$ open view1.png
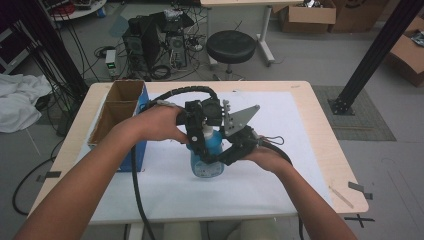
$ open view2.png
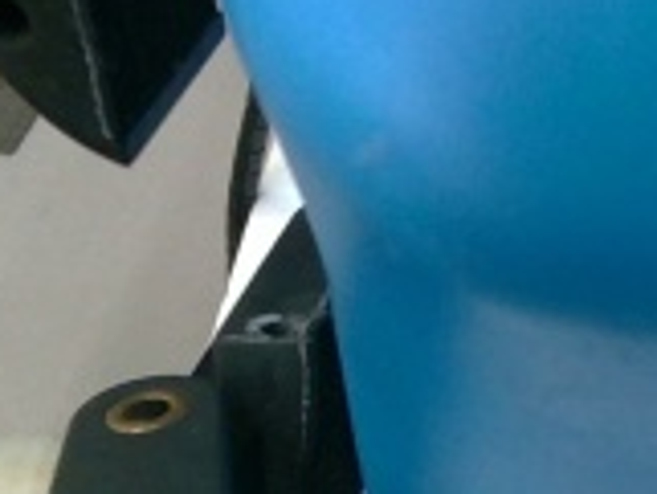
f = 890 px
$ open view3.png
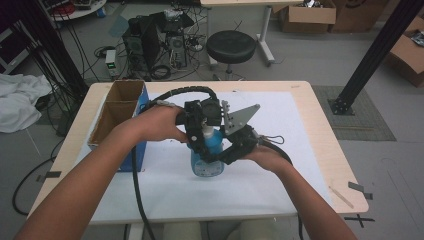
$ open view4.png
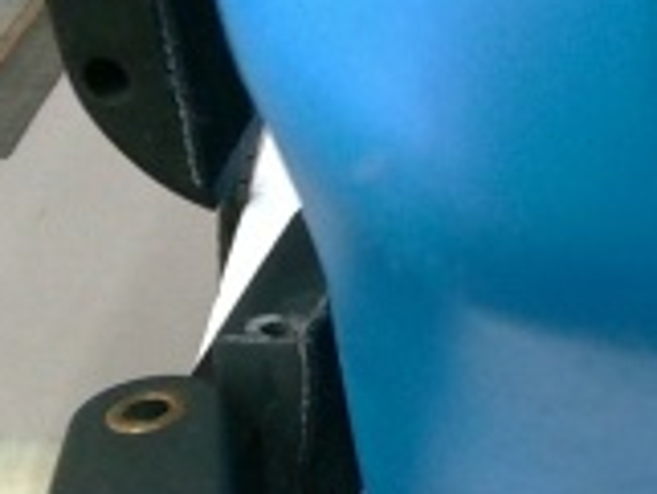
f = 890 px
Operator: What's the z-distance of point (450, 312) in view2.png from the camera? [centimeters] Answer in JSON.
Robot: {"estimate_cm": 5.0}
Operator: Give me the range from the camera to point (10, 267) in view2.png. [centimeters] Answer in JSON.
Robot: {"estimate_cm": 122.4}
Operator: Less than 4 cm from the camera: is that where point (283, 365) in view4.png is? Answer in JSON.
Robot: {"estimate": false}
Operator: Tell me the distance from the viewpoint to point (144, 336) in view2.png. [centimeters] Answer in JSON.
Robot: {"estimate_cm": 111.5}
